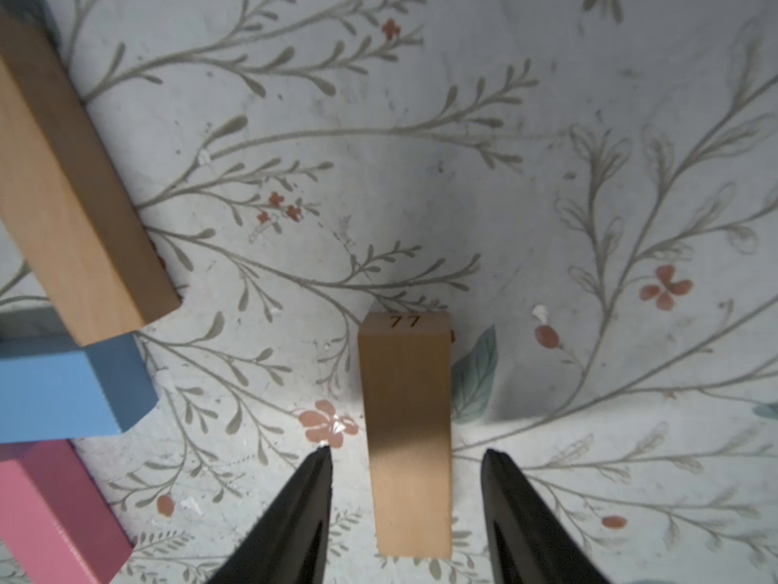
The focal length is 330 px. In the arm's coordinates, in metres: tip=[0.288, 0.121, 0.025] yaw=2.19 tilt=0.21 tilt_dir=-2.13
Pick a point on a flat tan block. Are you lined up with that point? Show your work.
Flat tan block: pixel (406, 401)
Going straight down, the gripper lands at: (414, 462)
Offset right in the picture ≈ -0.002 m
Offset up in the picture ≈ 0.019 m
Picture right, in the arm's axes = (cos(yaw), sin(yaw)) = (cos(2.19), sin(2.19)) = (-0.580, 0.814)
Picture up, in the arm's axes = (-sin(yaw), cos(yaw)) = (-0.814, -0.580)
Move = offset right × picture right + offset up × picture up = -0.002 × (-0.580, 0.814) + 0.019 × (-0.814, -0.580) = (-0.014, -0.013) m
Target = tip + move = (0.288, 0.121) + (-0.014, -0.013) = (0.274, 0.108) m
Distance to move = √((-0.014)² + (-0.013)²) = 0.019 m
Lined up (within 0.02 m)? 0.019 < 0.02, so yes
